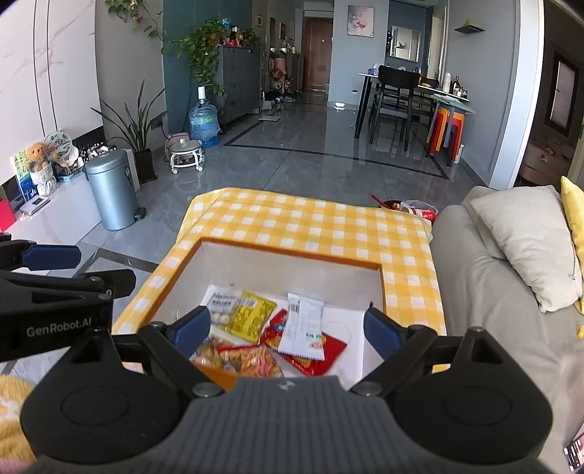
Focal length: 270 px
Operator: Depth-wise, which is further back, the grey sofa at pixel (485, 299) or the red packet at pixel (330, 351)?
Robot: the grey sofa
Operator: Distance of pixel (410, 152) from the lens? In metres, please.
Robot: 2.544 m
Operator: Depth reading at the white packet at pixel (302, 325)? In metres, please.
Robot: 0.394 m
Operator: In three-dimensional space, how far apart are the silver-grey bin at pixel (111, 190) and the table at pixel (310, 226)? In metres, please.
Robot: 1.110 m
